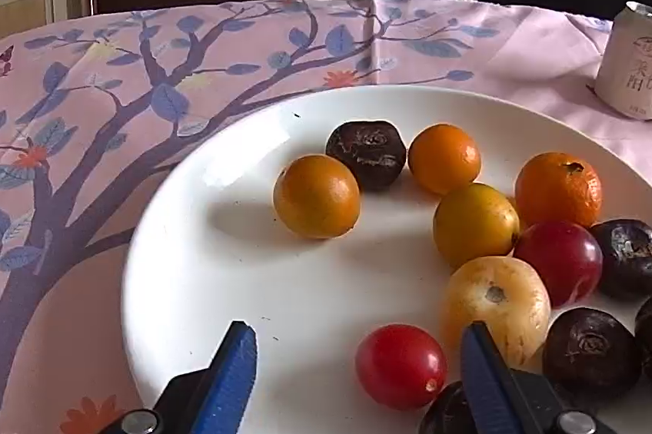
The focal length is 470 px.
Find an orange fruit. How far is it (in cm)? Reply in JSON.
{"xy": [314, 190], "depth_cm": 19.7}
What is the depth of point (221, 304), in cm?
18.2
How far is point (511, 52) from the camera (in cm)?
40.7
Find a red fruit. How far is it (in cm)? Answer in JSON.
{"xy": [400, 360], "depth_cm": 14.7}
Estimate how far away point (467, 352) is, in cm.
11.4
